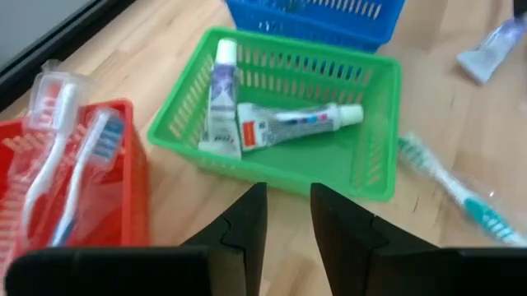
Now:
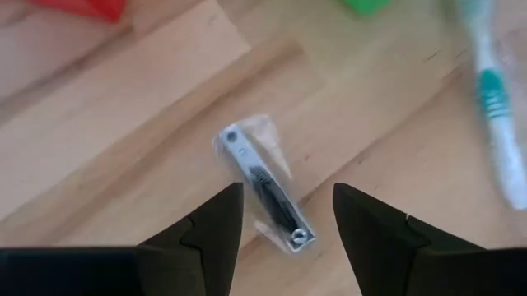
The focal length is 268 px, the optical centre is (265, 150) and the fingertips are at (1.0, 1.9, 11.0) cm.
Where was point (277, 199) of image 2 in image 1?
out of view
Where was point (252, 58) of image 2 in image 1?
out of view
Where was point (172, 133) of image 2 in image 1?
out of view
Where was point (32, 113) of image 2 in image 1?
out of view
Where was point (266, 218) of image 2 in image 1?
out of view
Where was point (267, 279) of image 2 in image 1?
out of view
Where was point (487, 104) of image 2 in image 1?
[488, 226]
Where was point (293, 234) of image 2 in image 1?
out of view
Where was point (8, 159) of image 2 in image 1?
out of view
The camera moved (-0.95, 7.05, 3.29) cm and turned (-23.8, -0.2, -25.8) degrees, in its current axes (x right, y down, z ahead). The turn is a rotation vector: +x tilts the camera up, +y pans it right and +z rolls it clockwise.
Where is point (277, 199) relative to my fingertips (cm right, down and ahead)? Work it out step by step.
In image 1: out of view, so can't triangulate
Depth ≈ 15.2 cm
Right of the camera = (x − centre x) × depth ÷ focal length = (277 − 265) × 15.2 ÷ 268 = 0.7 cm
Down from the camera = (y − centre y) × depth ÷ focal length = (199 − 150) × 15.2 ÷ 268 = 2.8 cm
From the fingertips = (right, down, depth) − fingertips = (0.7, 2.8, 15.2) − (1.0, 1.9, 11.0) = (-0.3, 0.9, 4.2) cm
If I closed now, would that point be between the fingertips? no
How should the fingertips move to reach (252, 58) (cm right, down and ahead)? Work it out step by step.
In image 1: out of view, so can't triangulate
Depth ≈ 16.7 cm
Right of the camera = (x − centre x) × depth ÷ focal length = (252 − 265) × 16.7 ÷ 268 = -0.8 cm
Down from the camera = (y − centre y) × depth ÷ focal length = (58 − 150) × 16.7 ÷ 268 = -5.7 cm
From the fingertips = (right, down, depth) − fingertips = (-0.8, -5.7, 16.7) − (1.0, 1.9, 11.0) = (-1.8, -7.6, 5.7) cm
If I closed now, would that point be between the fingertips? no
